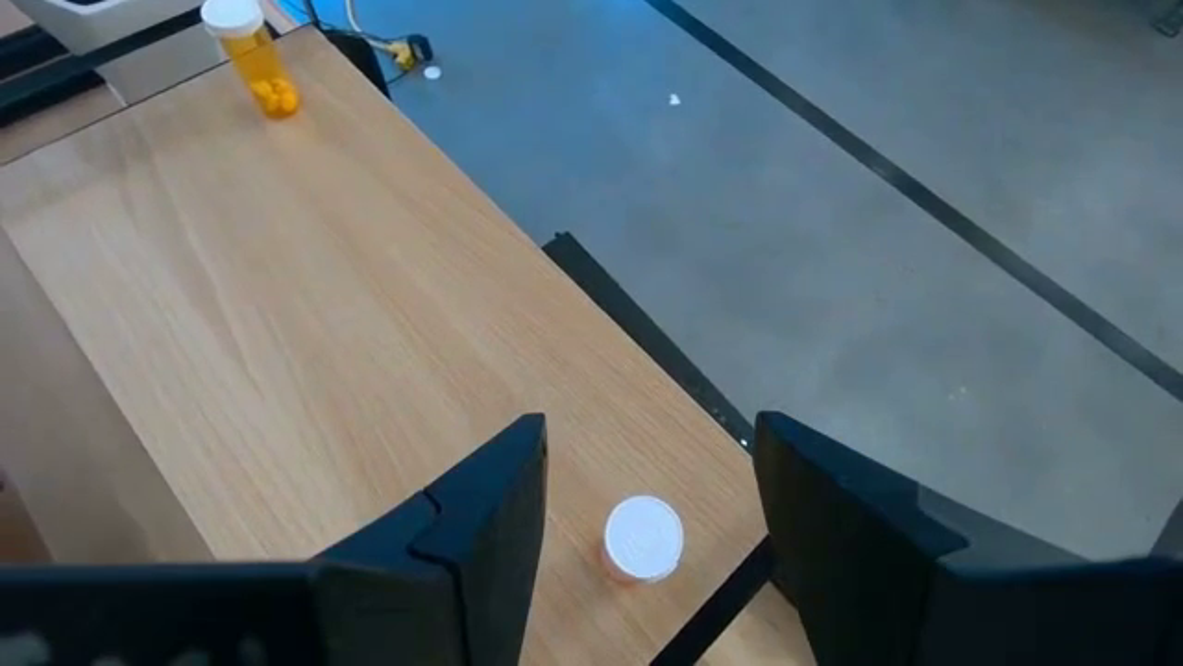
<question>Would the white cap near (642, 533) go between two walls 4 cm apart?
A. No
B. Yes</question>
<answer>B</answer>
